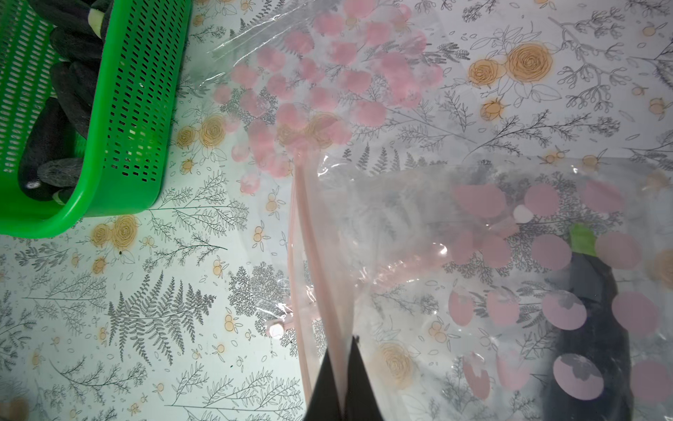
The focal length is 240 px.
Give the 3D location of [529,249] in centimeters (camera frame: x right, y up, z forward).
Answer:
(17.3, -3.2, 21.2)

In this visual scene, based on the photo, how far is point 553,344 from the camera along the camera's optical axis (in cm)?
19.7

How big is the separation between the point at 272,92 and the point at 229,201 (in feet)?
0.450

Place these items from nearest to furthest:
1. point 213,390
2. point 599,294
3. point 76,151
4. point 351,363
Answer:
point 351,363
point 599,294
point 213,390
point 76,151

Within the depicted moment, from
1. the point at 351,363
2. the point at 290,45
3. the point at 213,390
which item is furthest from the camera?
the point at 290,45

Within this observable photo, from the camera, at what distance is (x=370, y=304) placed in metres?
0.234

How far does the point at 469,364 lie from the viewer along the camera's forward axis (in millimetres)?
208

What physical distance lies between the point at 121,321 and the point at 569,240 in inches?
19.38

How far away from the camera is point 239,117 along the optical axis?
0.306 m

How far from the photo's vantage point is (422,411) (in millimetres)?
210

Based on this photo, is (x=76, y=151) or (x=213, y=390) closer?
(x=213, y=390)

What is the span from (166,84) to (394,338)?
15.16 inches

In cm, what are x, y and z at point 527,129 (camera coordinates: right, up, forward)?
(18.3, 7.3, 22.8)

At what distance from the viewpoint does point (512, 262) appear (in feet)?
0.700

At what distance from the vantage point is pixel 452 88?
0.250m

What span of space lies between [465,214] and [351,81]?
0.605 ft

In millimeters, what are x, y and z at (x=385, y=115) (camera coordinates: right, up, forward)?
(54, 97, 262)

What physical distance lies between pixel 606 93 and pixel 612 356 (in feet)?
0.700

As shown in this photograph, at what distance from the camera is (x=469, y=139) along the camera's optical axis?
0.238 m

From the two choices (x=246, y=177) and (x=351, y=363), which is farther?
(x=246, y=177)

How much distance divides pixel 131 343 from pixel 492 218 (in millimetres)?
426

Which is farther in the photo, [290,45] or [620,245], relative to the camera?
[290,45]

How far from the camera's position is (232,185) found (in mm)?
293
